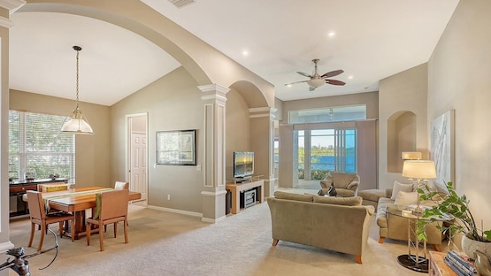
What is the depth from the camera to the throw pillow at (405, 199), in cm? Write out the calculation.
Edges: (395, 198), (417, 200)
True span across the line of sight ≈ 36.9 cm
Span in pixels = √((417 − 395)² + (200 − 198)²) = 22 px
Focal length ≈ 240 px
Distance from the camera = focal length × true span ÷ span in pixels = 240 × 36.9 ÷ 22 = 402.5 cm
